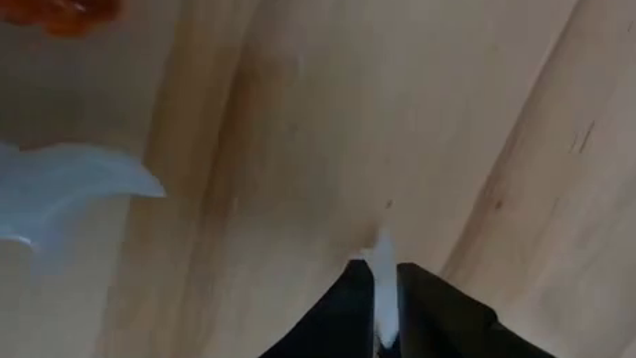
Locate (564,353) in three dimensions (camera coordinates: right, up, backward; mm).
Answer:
(109, -77, -184)

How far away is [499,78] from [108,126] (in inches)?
3.78

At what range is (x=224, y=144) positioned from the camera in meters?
0.103

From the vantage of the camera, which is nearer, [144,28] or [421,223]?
[144,28]

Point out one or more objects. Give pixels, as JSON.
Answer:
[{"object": "white trinket", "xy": [382, 293]}]

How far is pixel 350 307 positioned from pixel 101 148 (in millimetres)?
60

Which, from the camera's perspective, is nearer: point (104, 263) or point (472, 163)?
point (104, 263)

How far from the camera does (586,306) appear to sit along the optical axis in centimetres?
17.6

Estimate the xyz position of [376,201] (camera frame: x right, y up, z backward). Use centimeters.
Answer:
(1.6, -0.6, -12.1)

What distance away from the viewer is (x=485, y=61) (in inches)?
4.56

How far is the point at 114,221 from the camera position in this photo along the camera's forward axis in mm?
102

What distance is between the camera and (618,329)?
0.192 metres

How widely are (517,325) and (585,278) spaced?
1.34 inches

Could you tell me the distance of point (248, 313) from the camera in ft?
0.399

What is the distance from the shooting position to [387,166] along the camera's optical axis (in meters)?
0.118

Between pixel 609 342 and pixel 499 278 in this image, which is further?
pixel 609 342

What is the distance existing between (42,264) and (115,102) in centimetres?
4.0

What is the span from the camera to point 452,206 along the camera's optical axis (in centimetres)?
13.1
